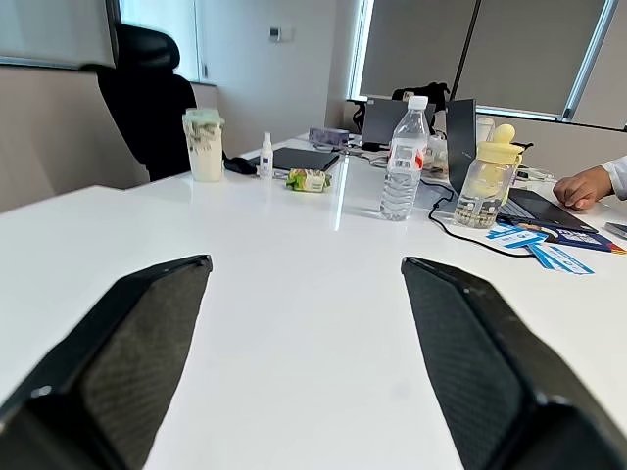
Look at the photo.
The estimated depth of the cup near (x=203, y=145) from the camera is 63.9 centimetres.
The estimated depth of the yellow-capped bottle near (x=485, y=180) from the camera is 55.8 centimetres.
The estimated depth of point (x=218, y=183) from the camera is 71.8 centimetres.
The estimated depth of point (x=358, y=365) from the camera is 26.3 centimetres.
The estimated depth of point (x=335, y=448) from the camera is 19.9 centimetres.
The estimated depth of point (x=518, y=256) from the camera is 48.9 centimetres.
